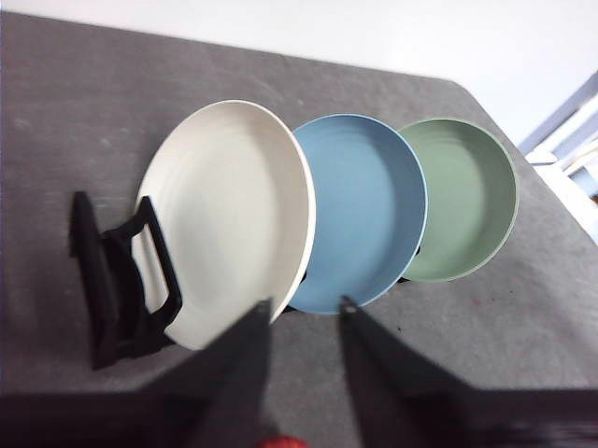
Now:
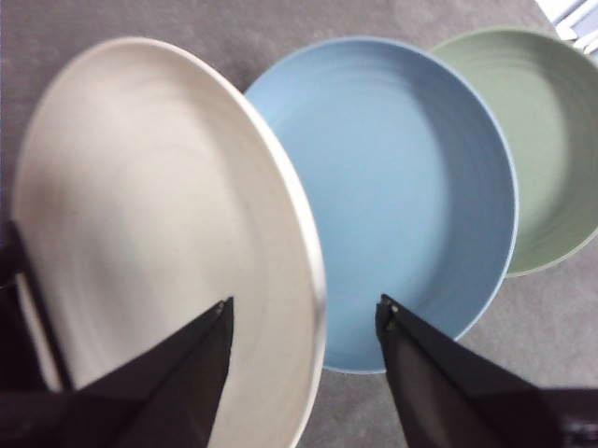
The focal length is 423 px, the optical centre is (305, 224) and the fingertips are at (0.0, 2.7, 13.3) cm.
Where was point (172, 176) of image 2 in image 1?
[235, 178]
